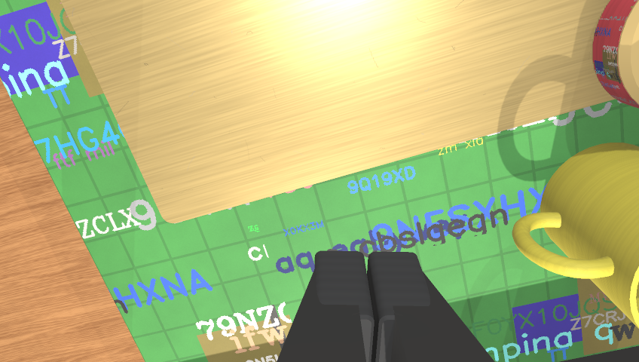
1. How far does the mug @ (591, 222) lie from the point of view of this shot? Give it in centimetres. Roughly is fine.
26 centimeters
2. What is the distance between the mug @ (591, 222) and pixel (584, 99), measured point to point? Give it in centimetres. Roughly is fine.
8 centimeters
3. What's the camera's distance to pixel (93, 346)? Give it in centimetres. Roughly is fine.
129 centimeters
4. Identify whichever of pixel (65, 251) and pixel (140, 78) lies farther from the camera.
Pixel (65, 251)
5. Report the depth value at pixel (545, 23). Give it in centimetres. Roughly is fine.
27 centimeters
